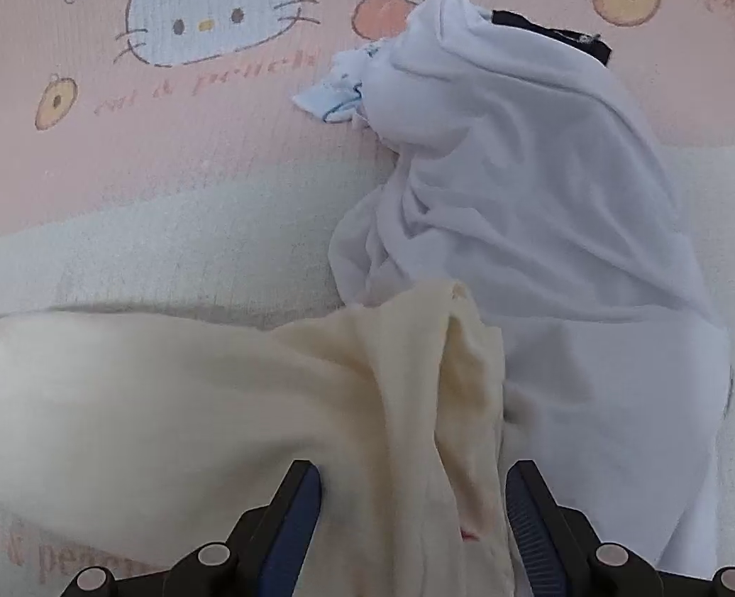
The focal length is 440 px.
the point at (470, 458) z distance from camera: 0.127 meters.
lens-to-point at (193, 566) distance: 0.067 meters.
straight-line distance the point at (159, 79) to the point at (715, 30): 0.491 meters.
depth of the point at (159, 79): 0.342 meters.
